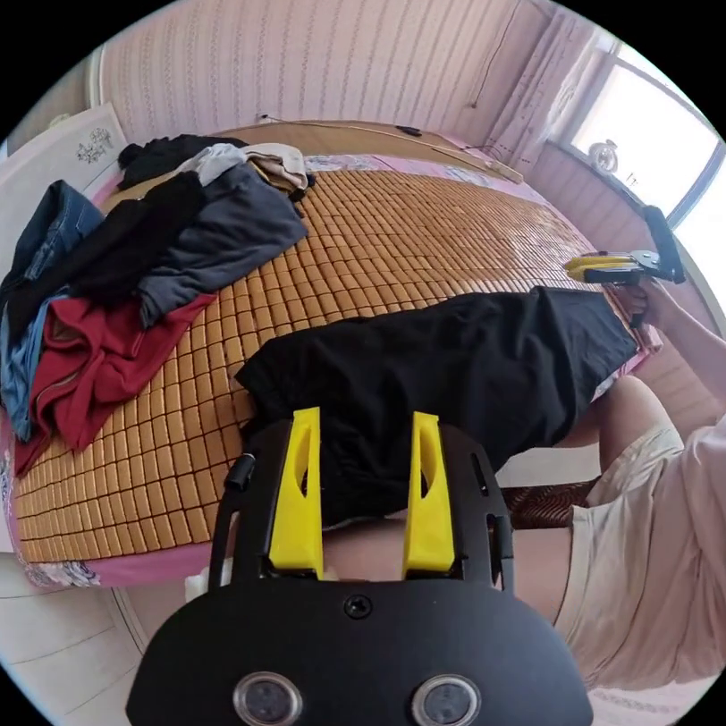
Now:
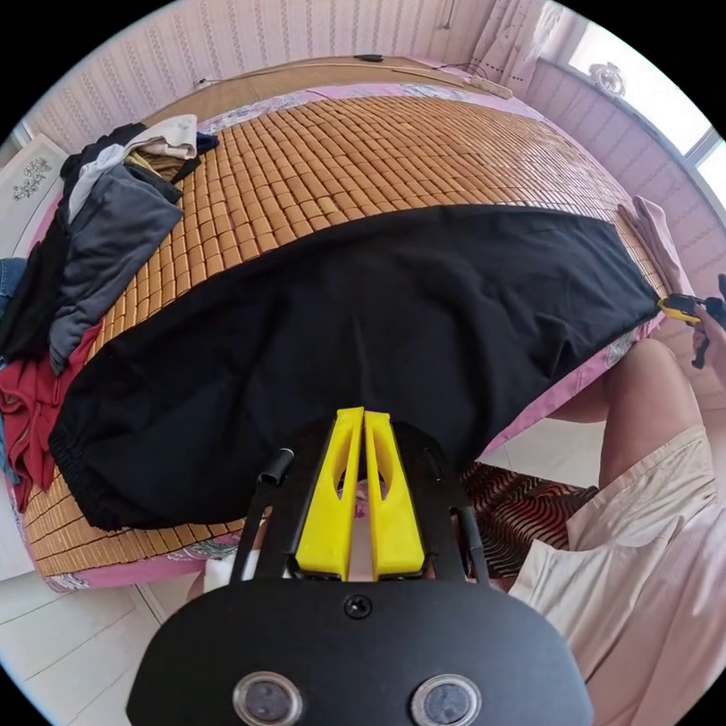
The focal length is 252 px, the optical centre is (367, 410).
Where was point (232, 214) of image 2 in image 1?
[353, 248]
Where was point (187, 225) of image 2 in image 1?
[312, 244]
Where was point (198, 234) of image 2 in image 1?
[326, 254]
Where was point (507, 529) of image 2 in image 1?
[538, 520]
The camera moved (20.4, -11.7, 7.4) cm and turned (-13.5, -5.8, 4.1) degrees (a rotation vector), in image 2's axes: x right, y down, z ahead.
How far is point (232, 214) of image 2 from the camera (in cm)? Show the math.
Same point in image 1: (353, 248)
Lens distortion: too large to triangulate
Estimated depth ~ 29.8 cm
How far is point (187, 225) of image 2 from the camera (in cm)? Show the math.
Same point in image 1: (312, 244)
Lens distortion: too large to triangulate
Estimated depth ~ 29.0 cm
